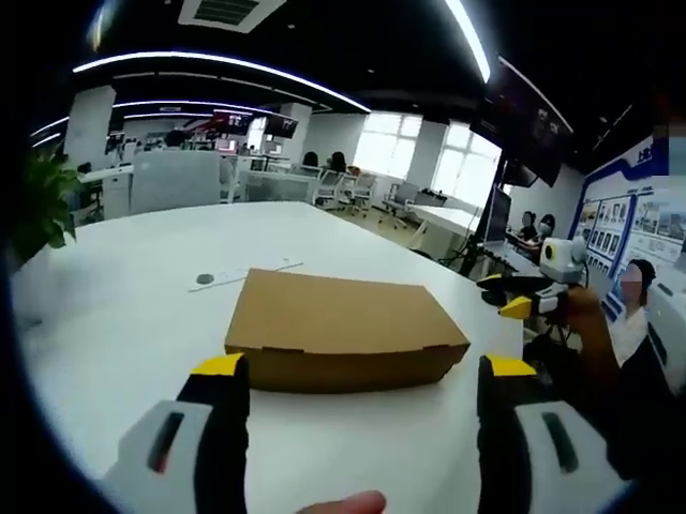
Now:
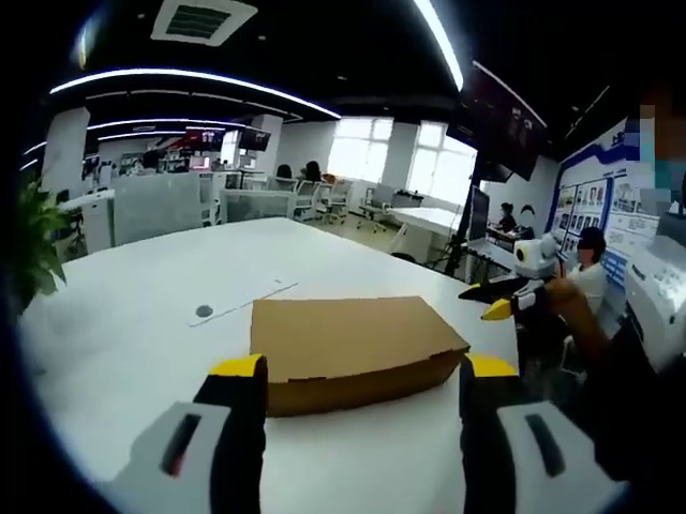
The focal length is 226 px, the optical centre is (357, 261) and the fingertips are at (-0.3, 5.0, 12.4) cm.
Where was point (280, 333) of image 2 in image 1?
[271, 304]
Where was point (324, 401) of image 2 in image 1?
[316, 380]
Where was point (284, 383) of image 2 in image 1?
[265, 350]
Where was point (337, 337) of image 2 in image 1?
[328, 314]
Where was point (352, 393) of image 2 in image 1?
[346, 377]
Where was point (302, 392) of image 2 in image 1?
[292, 368]
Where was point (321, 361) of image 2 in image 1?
[308, 337]
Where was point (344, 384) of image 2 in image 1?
[337, 366]
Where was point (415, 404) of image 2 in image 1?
[414, 397]
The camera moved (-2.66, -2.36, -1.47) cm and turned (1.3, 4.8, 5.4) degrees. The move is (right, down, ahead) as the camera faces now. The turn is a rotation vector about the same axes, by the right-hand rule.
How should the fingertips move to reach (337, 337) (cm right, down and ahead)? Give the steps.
In image 1: (328, 314)
Lens distortion: small
Without the rotation = (328, 314) rotated by (-1.3, -4.8, -5.4) degrees = (314, 324)
Parallax in x = 314 - 337 = -23 px
Pixels from centre = 314 - 357 = -43 px
Depth = (focal length * move right - pixels from centre * move ahead) / parallax = (226 * (-2.66) - (-43) * (-1.47)) / (-23) = (-601.16 - 63.21) / (-23) = -664.37 / (-23) = 28.9 cm
Right of the camera: about -2.7 cm
Down from the camera: about 10.2 cm
From the fingertips = (right, down, depth) - fingertips = (-2.7, 10.2, 28.9) - (-0.3, 5.0, 12.4) = (-2.4, 5.2, 16.5) cm
Between the fingers? no
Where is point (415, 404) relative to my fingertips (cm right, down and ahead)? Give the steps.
In image 1: (414, 397)
Lens distortion: too large to triangulate
Estimated depth: about 29.1 cm
Right of the camera: about 9.0 cm
Down from the camera: about 22.2 cm
From the fingertips = (right, down, depth) - fingertips = (9.0, 22.2, 29.1) - (-0.3, 5.0, 12.4) = (9.3, 17.2, 16.7) cm
Between the fingers? no
